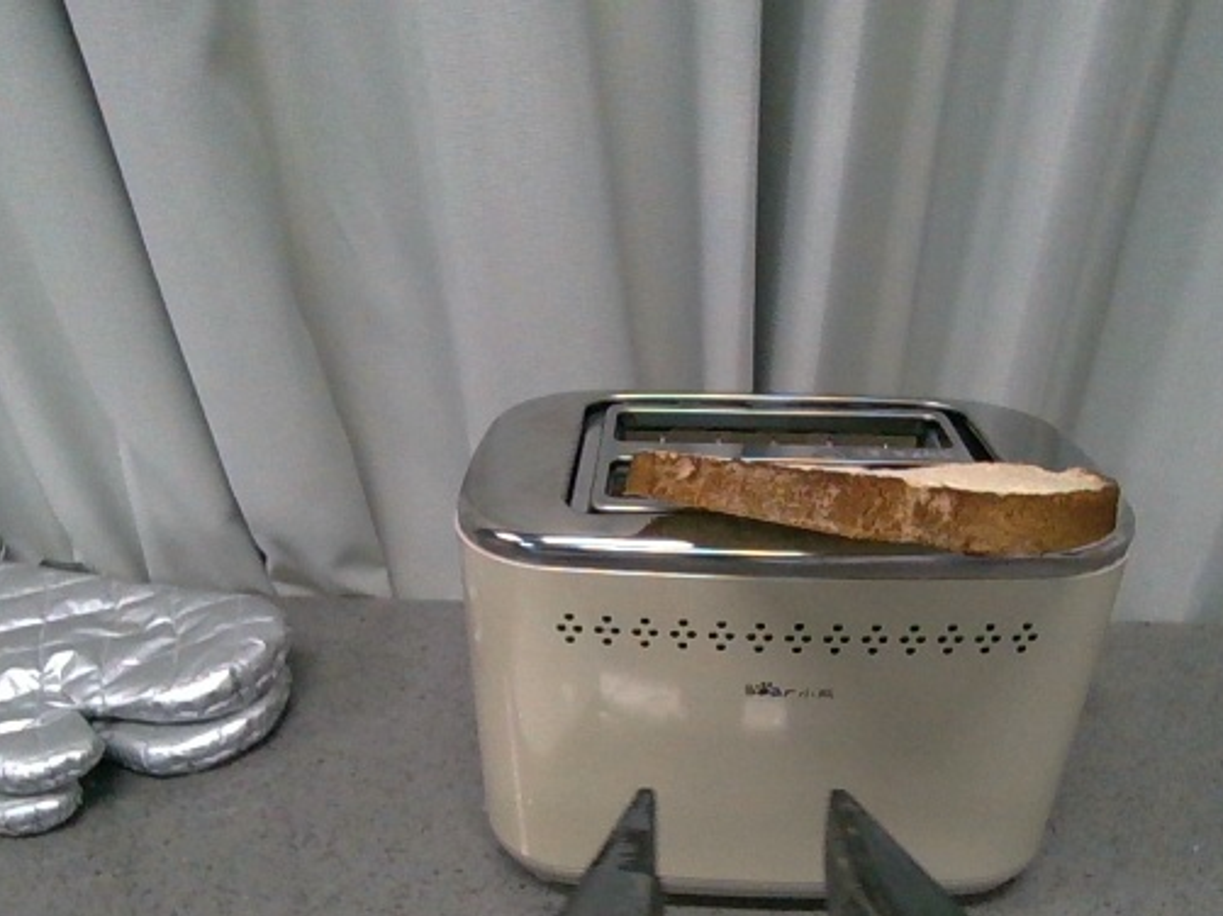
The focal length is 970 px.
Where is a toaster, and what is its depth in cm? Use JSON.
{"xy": [739, 668], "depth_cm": 34.6}
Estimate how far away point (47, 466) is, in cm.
60.2
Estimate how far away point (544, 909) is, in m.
0.421
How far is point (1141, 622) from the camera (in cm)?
62.4
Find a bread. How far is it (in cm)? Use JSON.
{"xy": [983, 510], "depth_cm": 24.9}
